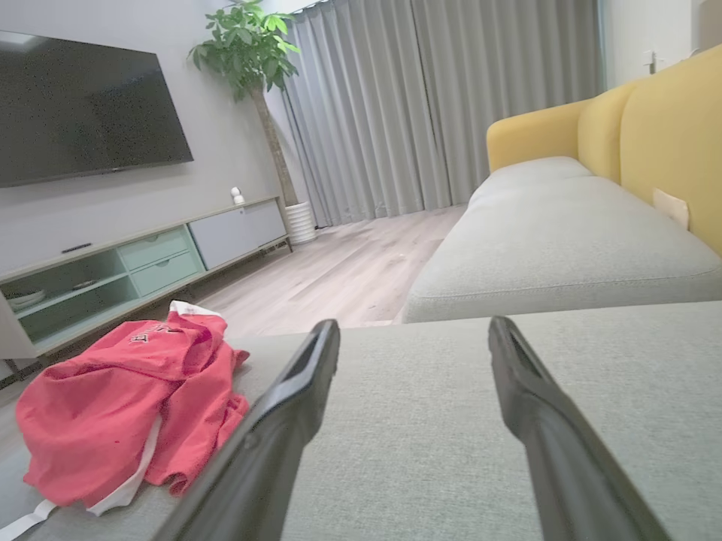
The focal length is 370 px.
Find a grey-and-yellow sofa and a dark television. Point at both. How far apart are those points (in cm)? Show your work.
Grey-and-yellow sofa: pixel (566, 240), depth ≈ 71.0 cm
Dark television: pixel (63, 106), depth ≈ 188.7 cm
Gap in the image plane ≈ 233.5 cm
Depth gap = 188.7 − 71.0 = 117.7 cm
Distance = √(gap in the image plane² + depth gap²) = √(233.5² + 117.7²) = 261.5 cm
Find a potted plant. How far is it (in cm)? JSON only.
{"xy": [250, 45], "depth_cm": 290.3}
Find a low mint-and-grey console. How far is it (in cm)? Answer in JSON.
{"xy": [116, 279], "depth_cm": 190.5}
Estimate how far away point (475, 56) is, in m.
3.23
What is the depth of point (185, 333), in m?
0.37
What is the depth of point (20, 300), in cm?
156.6
